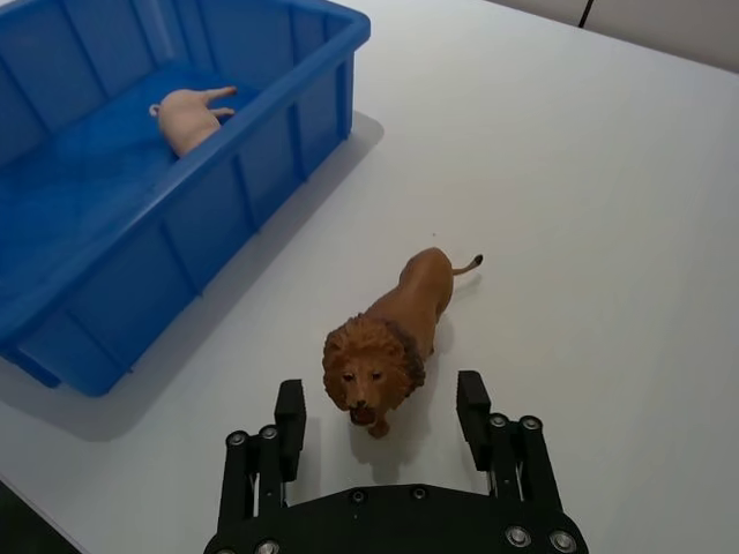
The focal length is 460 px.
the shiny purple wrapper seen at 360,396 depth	not in view
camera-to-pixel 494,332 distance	9 inches
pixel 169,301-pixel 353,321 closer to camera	pixel 353,321
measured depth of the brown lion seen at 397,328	6 inches
